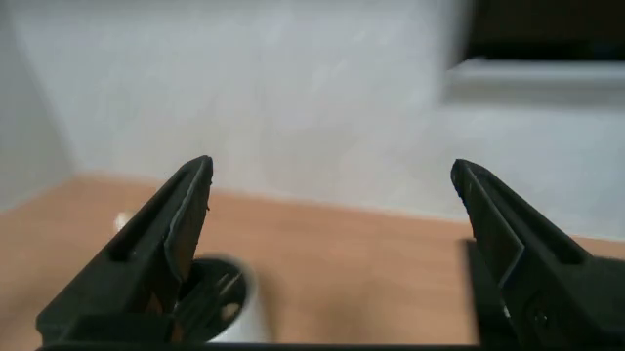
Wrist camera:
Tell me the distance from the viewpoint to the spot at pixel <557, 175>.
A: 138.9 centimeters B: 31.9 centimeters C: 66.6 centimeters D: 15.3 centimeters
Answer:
C
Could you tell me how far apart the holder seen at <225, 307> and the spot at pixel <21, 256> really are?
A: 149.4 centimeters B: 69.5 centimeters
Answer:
B
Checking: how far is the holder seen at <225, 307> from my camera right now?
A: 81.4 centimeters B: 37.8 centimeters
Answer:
B
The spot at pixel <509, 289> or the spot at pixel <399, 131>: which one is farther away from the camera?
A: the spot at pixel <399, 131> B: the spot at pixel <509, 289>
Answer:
A
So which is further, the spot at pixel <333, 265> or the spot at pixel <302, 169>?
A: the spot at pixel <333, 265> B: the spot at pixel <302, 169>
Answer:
B
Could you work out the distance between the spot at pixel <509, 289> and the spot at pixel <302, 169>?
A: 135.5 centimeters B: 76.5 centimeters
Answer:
B
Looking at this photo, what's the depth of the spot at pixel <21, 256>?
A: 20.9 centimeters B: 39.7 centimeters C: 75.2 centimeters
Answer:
C
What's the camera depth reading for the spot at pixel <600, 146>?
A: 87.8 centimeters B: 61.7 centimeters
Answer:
B
